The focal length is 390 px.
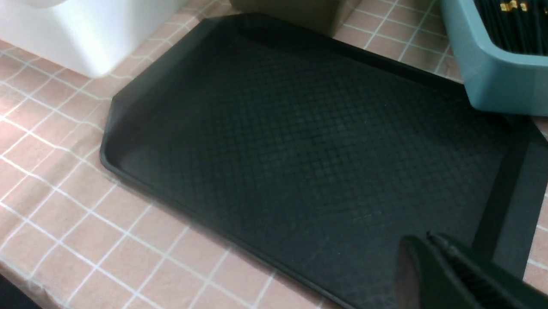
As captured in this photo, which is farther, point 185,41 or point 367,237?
point 185,41

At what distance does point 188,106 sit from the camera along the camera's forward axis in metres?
0.480

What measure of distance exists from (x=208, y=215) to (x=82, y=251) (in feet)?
0.400

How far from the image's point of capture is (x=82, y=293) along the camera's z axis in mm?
352

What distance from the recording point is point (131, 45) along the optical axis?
1.734 feet

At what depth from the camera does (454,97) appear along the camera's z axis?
47.0cm

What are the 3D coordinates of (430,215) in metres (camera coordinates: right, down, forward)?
(0.154, 0.059, 0.381)

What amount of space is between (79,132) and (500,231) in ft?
1.481

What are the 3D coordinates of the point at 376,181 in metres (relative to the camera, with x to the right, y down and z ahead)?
(0.107, 0.028, 0.406)

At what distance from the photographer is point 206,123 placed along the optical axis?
0.463 m

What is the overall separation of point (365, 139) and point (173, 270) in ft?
0.803

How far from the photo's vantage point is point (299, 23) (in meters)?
0.529

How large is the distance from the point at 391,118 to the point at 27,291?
41.0cm

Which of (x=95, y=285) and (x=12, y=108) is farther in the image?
(x=12, y=108)

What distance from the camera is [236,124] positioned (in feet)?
1.509

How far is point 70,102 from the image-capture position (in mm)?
489

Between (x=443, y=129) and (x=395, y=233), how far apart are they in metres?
0.149

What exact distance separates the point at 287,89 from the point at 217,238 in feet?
0.696

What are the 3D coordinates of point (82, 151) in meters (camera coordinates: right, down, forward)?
(-0.214, -0.003, 0.445)

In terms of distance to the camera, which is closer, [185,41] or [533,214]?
[533,214]

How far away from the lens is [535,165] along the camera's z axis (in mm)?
391
